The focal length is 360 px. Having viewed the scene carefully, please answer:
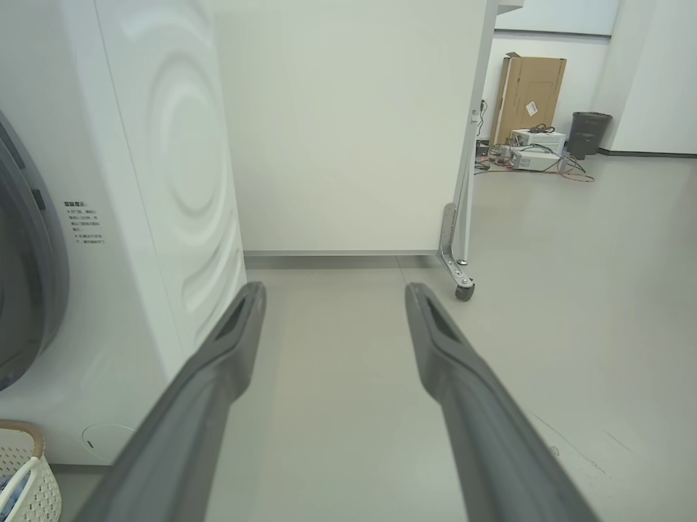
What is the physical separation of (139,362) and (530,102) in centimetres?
315.8

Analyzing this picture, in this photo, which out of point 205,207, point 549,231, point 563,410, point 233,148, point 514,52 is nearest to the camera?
point 205,207

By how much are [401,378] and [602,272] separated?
0.837 meters

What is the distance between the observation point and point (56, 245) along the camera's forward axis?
0.322m

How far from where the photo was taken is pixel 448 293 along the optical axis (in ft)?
3.368

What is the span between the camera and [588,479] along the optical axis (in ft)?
1.789

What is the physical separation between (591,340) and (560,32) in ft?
8.826

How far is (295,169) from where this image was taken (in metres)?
0.959

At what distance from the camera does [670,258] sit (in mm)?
1259

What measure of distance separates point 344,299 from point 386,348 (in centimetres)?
22.0

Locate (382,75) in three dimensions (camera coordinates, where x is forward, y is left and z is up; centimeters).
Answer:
(88.9, -7.6, 44.3)

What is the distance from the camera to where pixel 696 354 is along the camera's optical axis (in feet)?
2.686

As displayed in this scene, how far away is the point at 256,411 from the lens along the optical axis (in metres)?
0.642

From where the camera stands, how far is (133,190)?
35.8cm

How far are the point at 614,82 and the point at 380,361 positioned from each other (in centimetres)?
294.2

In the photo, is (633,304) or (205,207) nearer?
(205,207)

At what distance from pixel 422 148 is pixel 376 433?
715 millimetres

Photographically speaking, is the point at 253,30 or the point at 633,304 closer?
the point at 253,30

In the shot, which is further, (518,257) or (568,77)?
(568,77)

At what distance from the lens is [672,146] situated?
260.9 centimetres

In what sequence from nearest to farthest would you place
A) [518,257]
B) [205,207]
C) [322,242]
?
1. [205,207]
2. [322,242]
3. [518,257]

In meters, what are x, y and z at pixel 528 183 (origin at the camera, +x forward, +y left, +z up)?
(2.058, -0.978, 0.423)

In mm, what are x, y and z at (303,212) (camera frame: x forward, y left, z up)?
(1012, 133, 137)
